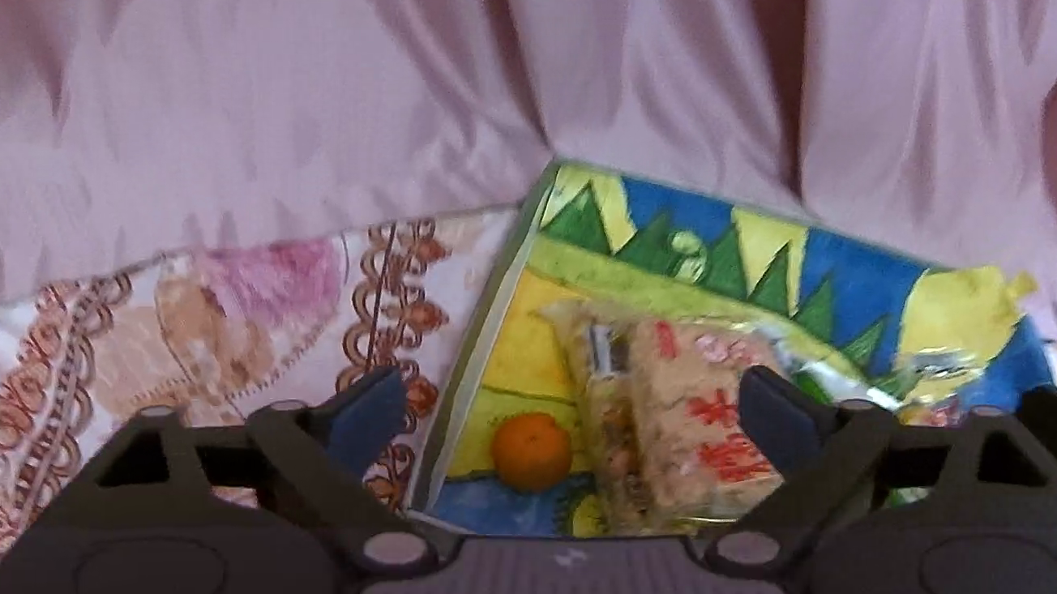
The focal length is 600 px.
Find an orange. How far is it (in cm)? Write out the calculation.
Location: (530, 452)
Edges: (489, 451), (573, 451)
Size in pixels = 573 - 489 = 84 px
Real size: about 3.5 cm
Distance = focal length * real size / size in pixels = 600 * 3.5 / 84 = 25.0 cm
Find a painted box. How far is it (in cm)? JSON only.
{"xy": [480, 355], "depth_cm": 27.6}
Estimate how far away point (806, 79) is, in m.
0.426
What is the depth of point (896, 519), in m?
0.060
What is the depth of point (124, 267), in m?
0.253
